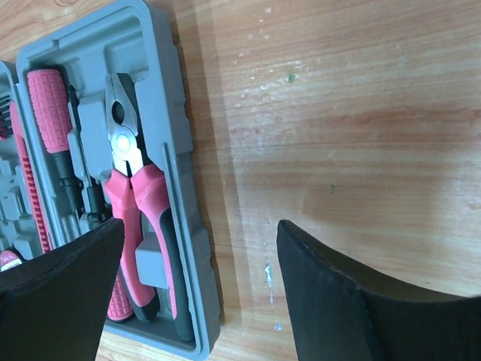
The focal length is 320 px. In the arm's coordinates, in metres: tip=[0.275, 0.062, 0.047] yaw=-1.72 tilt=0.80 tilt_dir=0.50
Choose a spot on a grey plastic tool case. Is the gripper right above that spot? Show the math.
Grey plastic tool case: at (124, 37)
Spot straight below the gripper: (235, 206)
Offset right in the image: about -0.064 m
Offset up in the image: about 0.090 m
Image right, in the arm's axes = (cos(yaw), sin(yaw)) = (cos(-1.72), sin(-1.72)) = (-0.149, -0.989)
Image up, in the arm's axes = (-sin(yaw), cos(yaw)) = (0.989, -0.149)
Move = offset right * image right + offset up * image up = -0.064 * (-0.149, -0.989) + 0.090 * (0.989, -0.149) = (0.099, 0.050) m
Target = tip + move = (0.275, 0.062) + (0.099, 0.050) = (0.374, 0.112) m
Distance to move = sqrt(0.099^2 + 0.050^2) = 0.111 m
Lined up (within 0.02 m)? 0.111 >= 0.02, so no
